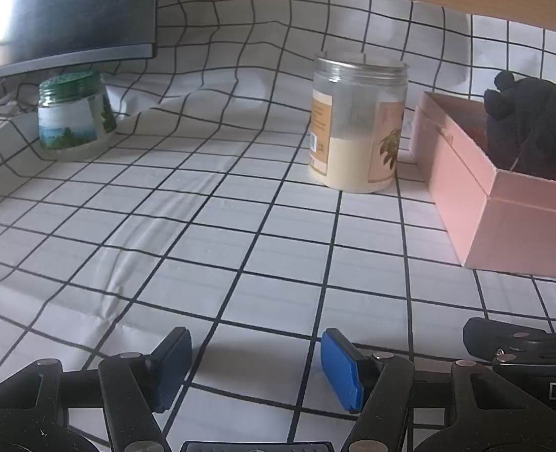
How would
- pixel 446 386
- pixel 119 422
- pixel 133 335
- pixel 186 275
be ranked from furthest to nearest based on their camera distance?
1. pixel 186 275
2. pixel 133 335
3. pixel 446 386
4. pixel 119 422

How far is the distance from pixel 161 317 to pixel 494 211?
0.706 feet

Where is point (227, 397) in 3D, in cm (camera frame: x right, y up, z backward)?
(-2.3, -7.9, -16.0)

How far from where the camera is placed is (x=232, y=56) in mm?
416

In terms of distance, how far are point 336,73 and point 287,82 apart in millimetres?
142

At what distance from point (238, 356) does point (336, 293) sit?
0.08m

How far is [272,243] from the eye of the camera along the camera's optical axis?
0.27 meters

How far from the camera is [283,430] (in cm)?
14.7

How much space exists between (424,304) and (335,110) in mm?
165

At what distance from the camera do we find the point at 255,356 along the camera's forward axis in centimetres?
18.2

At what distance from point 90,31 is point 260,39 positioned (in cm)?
21.2

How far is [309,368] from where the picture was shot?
17.8 cm

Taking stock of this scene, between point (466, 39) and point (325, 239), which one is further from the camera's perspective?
point (466, 39)

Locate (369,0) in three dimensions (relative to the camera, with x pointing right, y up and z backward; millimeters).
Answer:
(103, 247, -352)

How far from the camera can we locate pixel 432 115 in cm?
32.1

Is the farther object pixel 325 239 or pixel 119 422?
pixel 325 239

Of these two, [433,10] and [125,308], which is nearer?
[125,308]

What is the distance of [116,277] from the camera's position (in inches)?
8.94

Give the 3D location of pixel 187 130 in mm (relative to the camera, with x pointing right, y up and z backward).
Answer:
(-105, 114, -427)

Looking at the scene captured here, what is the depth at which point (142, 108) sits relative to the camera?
43.8 centimetres

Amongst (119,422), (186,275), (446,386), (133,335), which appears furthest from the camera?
(186,275)

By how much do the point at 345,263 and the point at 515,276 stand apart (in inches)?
5.09

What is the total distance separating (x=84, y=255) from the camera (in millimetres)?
243
